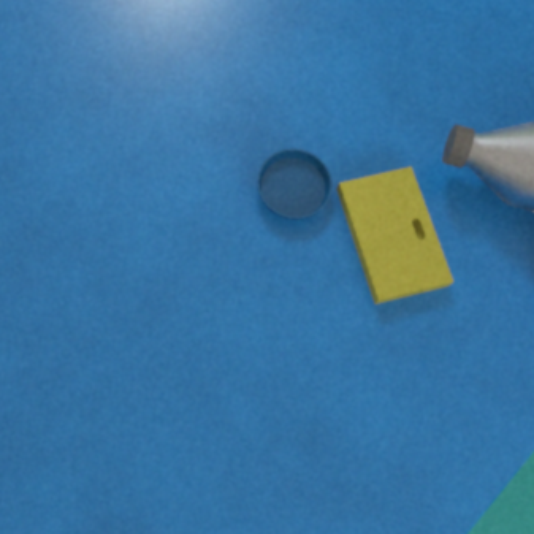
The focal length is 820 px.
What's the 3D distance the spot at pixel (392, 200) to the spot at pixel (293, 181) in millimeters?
74
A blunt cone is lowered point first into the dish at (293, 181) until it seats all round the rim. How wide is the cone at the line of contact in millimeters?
53
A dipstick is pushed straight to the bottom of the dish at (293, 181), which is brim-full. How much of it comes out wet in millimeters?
9
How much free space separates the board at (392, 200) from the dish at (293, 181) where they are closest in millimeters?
5
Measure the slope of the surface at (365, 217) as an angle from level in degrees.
0
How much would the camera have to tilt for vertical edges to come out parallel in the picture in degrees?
72
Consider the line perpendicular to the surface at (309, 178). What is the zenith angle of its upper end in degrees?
0
